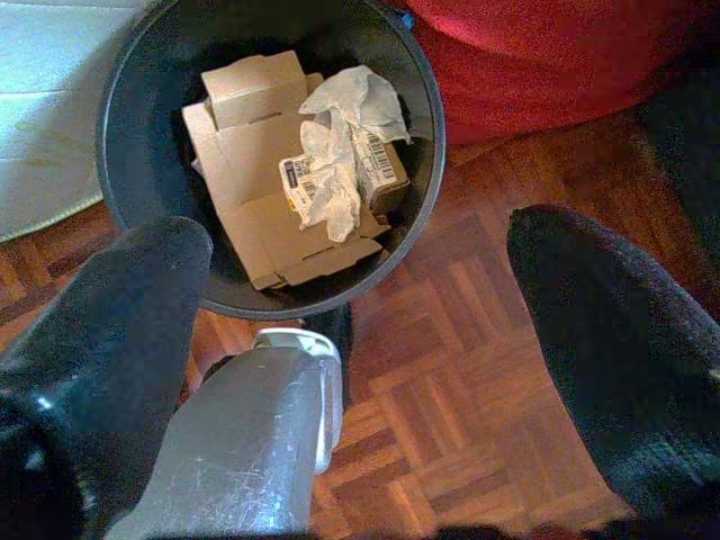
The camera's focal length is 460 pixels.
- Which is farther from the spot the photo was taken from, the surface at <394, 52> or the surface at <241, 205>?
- The surface at <241, 205> lies farther out.
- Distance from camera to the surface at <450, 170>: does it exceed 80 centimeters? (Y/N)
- N.
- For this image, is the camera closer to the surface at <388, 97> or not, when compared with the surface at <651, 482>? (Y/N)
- N.
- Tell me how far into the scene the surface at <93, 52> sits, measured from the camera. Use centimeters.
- 35.3 centimeters, roughly.
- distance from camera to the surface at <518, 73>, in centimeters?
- The depth is 37.9 centimeters.
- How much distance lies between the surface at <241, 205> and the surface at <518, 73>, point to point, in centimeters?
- Looks like 28.4 centimeters.
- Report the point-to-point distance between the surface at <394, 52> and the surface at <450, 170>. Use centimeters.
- I get 26.3 centimeters.
